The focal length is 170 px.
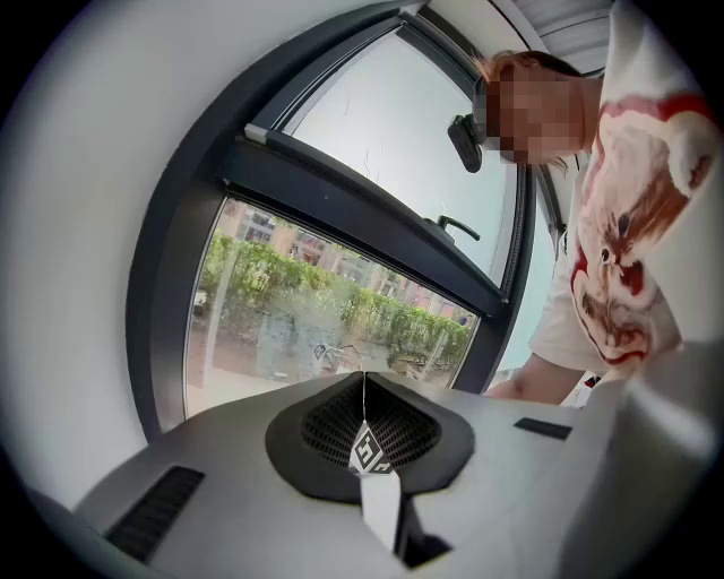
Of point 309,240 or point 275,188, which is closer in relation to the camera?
point 275,188

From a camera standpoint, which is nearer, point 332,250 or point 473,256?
point 332,250

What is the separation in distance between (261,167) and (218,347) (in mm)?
352

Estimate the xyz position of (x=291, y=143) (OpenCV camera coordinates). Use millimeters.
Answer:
(-100, -204, 188)

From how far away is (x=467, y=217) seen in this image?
45.4 cm

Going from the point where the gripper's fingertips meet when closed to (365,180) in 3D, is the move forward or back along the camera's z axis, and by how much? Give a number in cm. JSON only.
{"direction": "forward", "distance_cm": 13.7}

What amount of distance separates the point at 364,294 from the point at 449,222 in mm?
276

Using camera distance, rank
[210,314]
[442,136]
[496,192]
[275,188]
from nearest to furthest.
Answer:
[275,188] < [210,314] < [442,136] < [496,192]

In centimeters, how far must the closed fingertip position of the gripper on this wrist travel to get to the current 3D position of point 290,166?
26.5

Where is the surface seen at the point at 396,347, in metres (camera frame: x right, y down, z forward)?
(0.098, 0.173, 0.470)

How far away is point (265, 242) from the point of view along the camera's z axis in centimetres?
29.1

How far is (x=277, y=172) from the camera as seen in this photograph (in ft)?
0.64

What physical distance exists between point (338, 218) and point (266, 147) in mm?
150

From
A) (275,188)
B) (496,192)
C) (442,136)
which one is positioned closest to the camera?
(275,188)

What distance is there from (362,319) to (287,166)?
34.2 centimetres

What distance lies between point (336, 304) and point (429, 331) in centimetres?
31.7

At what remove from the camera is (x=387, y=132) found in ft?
1.02

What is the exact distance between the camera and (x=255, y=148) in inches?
6.89

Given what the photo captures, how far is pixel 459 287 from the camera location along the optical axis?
39.9 cm

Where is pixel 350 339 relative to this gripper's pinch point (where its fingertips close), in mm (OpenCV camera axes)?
(-38, 76, 302)

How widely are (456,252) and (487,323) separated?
39.1 centimetres

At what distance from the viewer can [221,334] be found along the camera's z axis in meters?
0.29

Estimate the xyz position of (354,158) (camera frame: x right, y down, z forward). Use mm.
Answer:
(-15, -258, 295)

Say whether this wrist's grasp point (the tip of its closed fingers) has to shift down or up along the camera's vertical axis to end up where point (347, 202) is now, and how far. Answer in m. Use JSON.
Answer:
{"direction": "up", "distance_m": 0.184}

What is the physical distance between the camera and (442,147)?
0.38 m

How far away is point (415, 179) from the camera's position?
0.36 m
